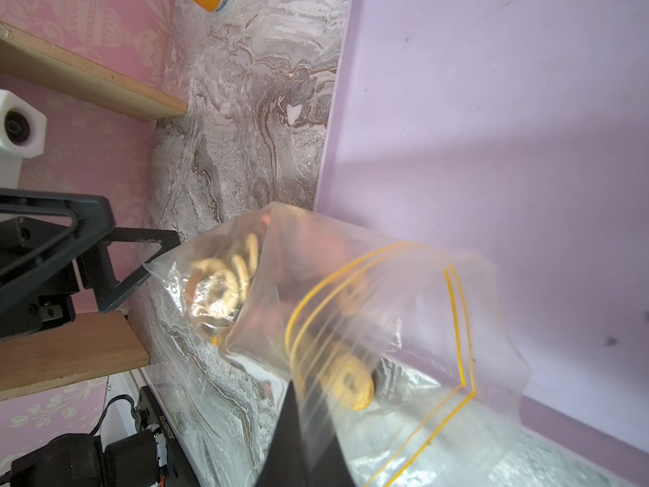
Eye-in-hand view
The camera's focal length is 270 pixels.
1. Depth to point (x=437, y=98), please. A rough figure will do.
~17 centimetres
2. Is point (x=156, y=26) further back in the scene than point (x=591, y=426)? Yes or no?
Yes
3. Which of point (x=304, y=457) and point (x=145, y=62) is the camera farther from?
Point (x=145, y=62)
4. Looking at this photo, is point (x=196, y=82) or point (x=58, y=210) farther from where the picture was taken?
Point (x=196, y=82)
